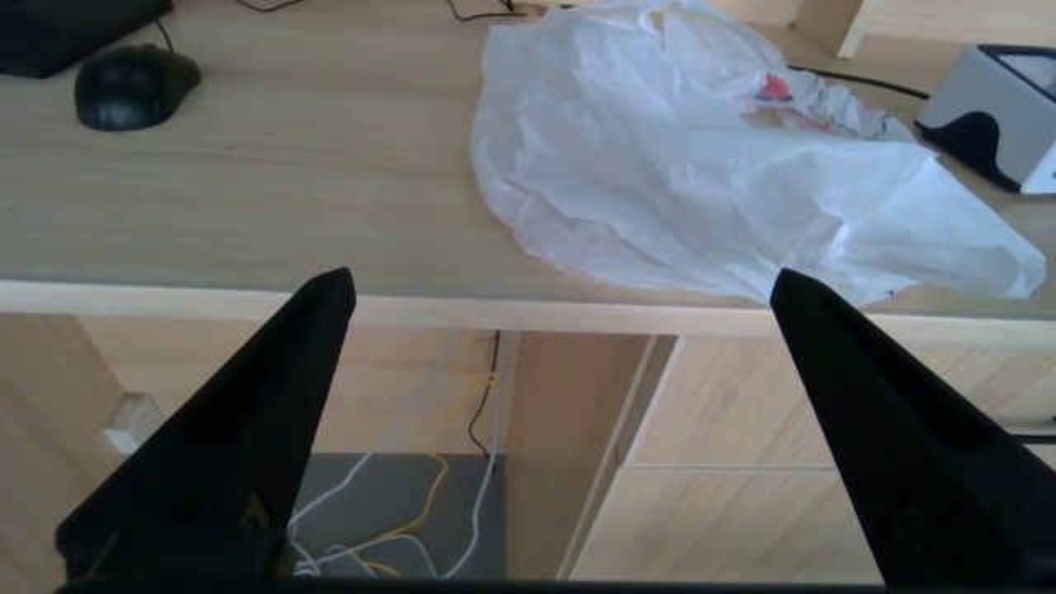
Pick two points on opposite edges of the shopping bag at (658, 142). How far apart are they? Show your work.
True size ≈ 25.3 cm
Edges: (474, 122), (953, 176)
Size in the image = √((953 - 474)² + (176 - 122)²) = 482 px
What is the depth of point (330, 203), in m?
0.315
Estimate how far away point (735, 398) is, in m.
0.343
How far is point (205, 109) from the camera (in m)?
0.374
